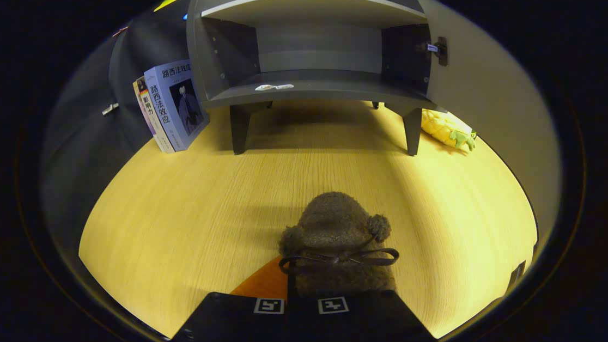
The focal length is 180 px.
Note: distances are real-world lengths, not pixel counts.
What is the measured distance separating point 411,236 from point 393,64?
16.90 inches

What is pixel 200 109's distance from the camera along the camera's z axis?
43.1 cm

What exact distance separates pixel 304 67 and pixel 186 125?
377 millimetres

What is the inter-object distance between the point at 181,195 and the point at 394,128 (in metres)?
0.485

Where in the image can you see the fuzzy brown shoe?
[338,237]

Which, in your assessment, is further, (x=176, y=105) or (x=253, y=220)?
(x=176, y=105)

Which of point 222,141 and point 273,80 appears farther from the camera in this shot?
point 222,141

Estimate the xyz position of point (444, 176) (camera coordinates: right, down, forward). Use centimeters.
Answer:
(26.0, 0.8, 25.5)

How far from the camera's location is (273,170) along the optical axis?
0.966 ft

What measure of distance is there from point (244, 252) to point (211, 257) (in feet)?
0.155

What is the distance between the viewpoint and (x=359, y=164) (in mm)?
294

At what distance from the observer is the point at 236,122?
1.008ft

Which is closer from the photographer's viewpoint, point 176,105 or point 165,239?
point 165,239

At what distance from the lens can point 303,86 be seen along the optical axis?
0.246 metres

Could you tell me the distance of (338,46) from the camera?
0.378 metres

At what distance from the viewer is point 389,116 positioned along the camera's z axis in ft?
1.435

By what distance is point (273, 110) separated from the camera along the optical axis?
49.0cm

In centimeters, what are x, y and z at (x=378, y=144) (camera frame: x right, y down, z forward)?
(14.9, -6.2, 33.5)

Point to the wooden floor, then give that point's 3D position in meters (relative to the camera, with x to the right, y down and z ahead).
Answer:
[178,215], at (-0.201, 0.079, 0.227)
